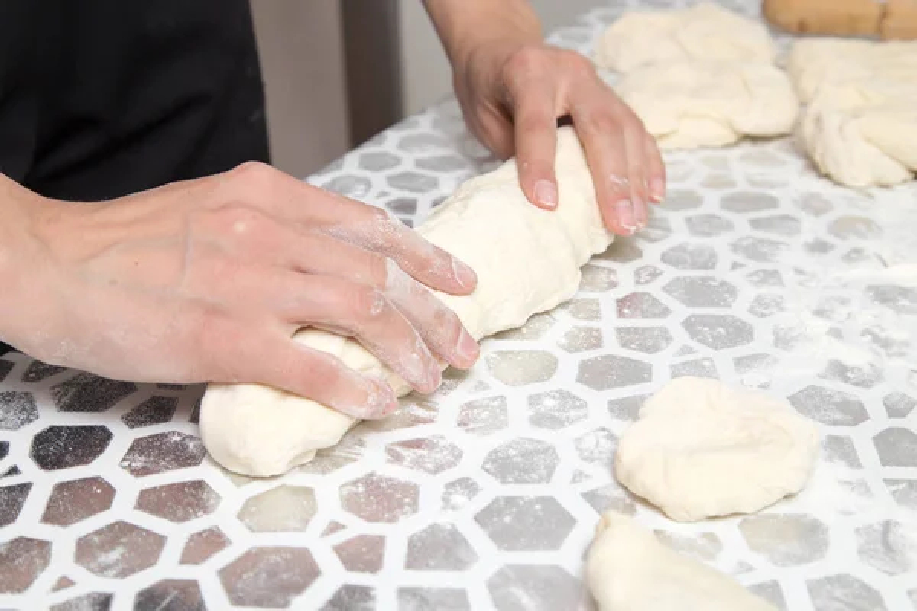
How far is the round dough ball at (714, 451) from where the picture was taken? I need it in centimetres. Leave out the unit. 64.0
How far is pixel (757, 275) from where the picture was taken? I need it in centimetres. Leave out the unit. 77.2
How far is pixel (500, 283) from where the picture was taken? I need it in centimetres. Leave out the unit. 70.9
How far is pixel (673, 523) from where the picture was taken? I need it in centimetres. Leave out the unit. 62.9
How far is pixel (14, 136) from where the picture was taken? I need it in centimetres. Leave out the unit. 77.6
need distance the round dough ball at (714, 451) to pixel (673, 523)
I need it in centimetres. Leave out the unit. 3.4
